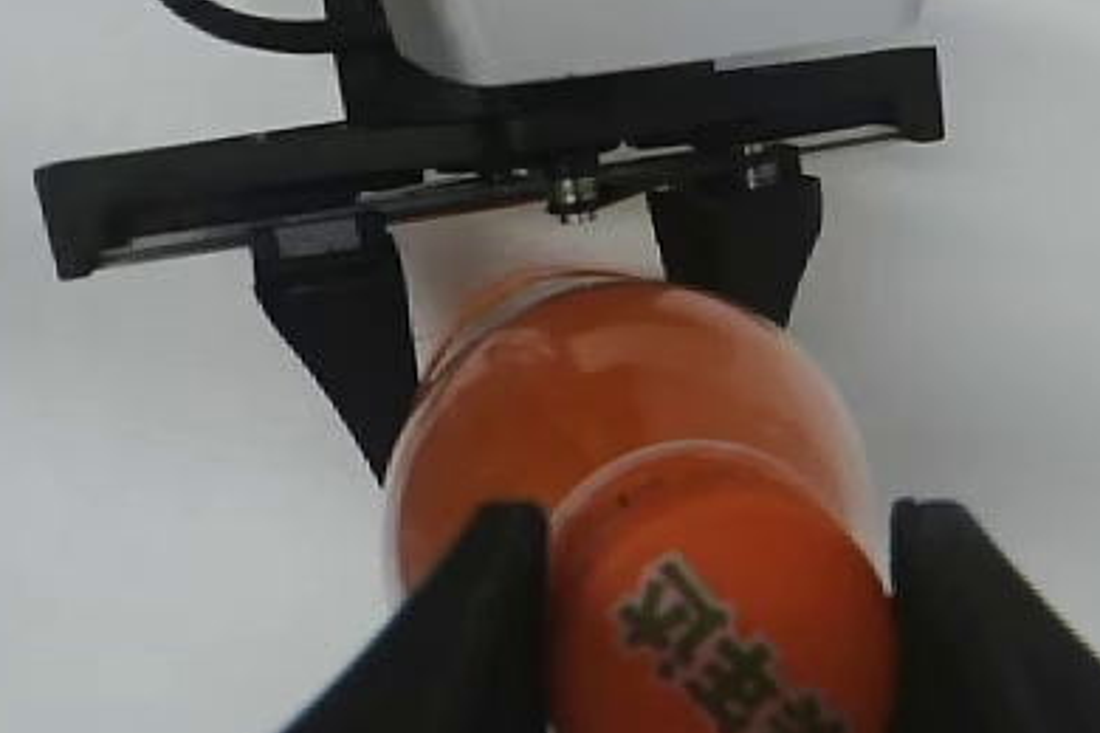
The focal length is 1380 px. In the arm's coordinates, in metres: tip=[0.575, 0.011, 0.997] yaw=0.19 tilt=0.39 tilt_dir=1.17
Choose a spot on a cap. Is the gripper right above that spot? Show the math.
Cap: pixel (723, 672)
Going straight down, the gripper lands at: (724, 609)
Offset right in the image ≈ -0.004 m
Offset up in the image ≈ 0.000 m
Image right, in the arm's axes = (cos(yaw), sin(yaw)) = (cos(0.19), sin(0.19)) = (0.982, 0.189)
Image up, in the arm's axes = (-sin(yaw), cos(yaw)) = (-0.189, 0.982)
Move = offset right × image right + offset up × image up = -0.004 × (0.982, 0.189) + 0.000 × (-0.189, 0.982) = (-0.004, -0.001) m
New position = tip + move = (0.575, 0.011) + (-0.004, -0.001) = (0.571, 0.010) m
Length of the move = √((-0.004)² + (-0.001)²) = 0.004 m
Lined up (within 0.02 m)? 0.004 < 0.02, so yes
